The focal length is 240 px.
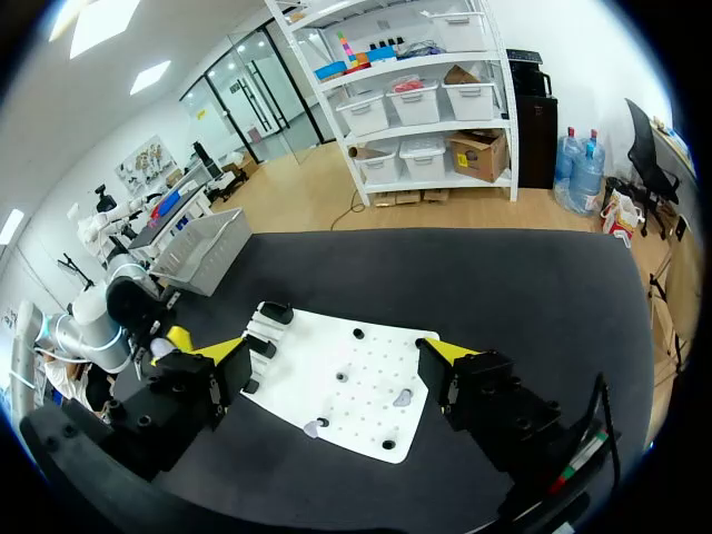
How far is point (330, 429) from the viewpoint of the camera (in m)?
0.216

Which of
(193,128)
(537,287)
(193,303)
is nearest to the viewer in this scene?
(537,287)

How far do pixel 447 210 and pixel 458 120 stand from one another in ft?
2.060

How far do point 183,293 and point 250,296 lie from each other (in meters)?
0.306

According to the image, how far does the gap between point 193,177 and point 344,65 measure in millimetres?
3773

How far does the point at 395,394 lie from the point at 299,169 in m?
3.200

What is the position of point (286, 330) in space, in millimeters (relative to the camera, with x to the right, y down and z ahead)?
(-84, 107, 336)

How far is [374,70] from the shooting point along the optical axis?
3.309 feet

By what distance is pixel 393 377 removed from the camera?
0.236m

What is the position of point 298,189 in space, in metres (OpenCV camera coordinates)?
(-0.497, -0.797, 2.576)

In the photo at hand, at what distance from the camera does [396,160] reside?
1.521 meters

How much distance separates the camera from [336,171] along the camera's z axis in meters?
2.523

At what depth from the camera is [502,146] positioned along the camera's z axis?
3.750 ft

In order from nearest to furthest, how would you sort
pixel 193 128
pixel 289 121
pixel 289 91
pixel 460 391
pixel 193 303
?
pixel 460 391, pixel 193 303, pixel 289 91, pixel 289 121, pixel 193 128

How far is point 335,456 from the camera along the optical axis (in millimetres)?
194

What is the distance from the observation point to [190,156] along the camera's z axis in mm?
3787

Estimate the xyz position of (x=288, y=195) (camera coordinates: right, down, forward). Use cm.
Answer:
(-61.1, -73.3, 257.1)

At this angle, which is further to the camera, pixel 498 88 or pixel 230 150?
pixel 230 150

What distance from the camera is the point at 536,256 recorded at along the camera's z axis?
25.4cm

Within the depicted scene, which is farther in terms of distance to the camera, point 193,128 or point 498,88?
point 193,128

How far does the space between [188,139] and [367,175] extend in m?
4.318

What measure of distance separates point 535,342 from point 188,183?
180.19 inches

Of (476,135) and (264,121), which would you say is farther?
(264,121)
